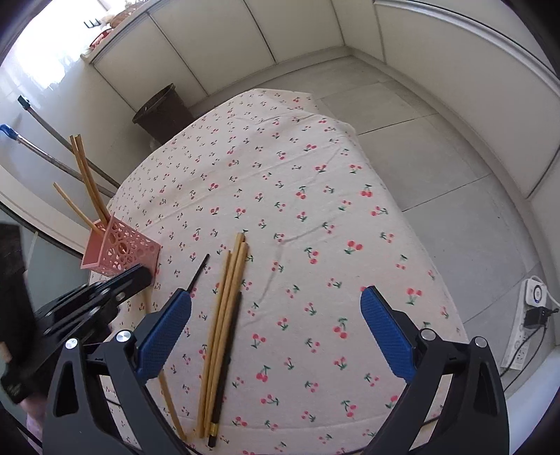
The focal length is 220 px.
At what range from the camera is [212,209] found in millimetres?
293

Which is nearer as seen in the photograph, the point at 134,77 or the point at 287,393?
the point at 287,393

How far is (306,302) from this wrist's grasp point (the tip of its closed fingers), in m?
0.08

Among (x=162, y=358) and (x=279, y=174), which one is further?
(x=279, y=174)

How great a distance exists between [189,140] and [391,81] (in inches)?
33.82

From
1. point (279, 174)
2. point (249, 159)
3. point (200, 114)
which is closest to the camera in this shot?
point (279, 174)

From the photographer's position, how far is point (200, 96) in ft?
3.15

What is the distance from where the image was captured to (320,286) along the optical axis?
19.5 cm

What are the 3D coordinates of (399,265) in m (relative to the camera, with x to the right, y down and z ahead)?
(0.113, 0.031, 0.173)

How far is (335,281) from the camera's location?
0.19 m

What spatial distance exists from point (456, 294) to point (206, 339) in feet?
1.56

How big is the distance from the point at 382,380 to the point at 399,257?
11.4 cm

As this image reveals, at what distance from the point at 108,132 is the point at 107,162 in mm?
179

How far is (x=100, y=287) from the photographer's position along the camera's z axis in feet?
0.44

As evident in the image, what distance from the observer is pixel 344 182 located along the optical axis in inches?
9.18

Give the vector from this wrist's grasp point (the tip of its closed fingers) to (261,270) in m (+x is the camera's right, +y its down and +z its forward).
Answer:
(-0.017, 0.005, 0.097)

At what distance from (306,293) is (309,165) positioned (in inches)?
6.20

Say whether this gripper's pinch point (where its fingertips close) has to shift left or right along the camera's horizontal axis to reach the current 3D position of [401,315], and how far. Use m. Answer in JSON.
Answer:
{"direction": "right", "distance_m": 0.055}

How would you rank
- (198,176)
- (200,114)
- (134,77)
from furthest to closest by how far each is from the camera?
1. (200,114)
2. (134,77)
3. (198,176)

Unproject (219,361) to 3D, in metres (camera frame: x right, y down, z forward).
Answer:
(-0.058, 0.136, 0.190)

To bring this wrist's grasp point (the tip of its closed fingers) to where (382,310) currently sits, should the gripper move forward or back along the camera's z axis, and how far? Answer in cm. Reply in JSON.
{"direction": "back", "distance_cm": 4.2}

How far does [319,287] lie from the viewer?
0.640 ft

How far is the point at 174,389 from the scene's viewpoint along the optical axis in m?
0.19

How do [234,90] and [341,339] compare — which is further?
[234,90]

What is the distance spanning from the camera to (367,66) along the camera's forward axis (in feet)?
2.53

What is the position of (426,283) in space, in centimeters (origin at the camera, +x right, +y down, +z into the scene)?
(13.6, 4.7, 15.6)

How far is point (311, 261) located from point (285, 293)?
0.04 meters
